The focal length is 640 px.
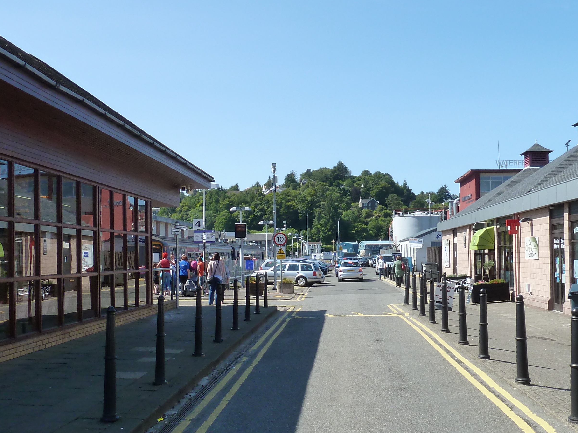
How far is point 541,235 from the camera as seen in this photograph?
66.5ft

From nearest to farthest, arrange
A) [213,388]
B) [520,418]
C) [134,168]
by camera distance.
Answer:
[520,418], [213,388], [134,168]

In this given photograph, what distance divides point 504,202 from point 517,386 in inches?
651

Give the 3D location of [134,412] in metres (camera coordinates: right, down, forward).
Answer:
(-1.66, 2.12, 6.92)

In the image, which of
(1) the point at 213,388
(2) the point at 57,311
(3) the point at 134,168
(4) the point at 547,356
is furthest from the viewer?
(3) the point at 134,168

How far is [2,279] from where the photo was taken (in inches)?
414

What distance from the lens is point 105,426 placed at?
6415 millimetres

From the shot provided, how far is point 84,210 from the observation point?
1439 centimetres

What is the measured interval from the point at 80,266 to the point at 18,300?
2871 mm

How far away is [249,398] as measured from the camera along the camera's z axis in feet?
26.6

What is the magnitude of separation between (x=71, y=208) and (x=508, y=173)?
5364 cm

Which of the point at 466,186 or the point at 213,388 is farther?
the point at 466,186

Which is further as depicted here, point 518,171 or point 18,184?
point 518,171

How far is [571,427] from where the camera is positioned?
622 cm

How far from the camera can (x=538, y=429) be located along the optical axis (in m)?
6.26

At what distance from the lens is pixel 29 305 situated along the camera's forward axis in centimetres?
1164

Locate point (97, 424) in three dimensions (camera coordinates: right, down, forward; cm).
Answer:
(-191, 210, 648)

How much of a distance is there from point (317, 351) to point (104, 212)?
6.49m

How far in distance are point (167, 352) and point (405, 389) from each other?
15.4 feet

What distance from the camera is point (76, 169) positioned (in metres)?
13.8

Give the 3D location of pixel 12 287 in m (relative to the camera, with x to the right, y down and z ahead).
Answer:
(-4.55, 1.19, 10.89)

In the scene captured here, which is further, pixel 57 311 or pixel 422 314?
pixel 422 314

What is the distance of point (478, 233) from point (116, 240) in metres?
16.4
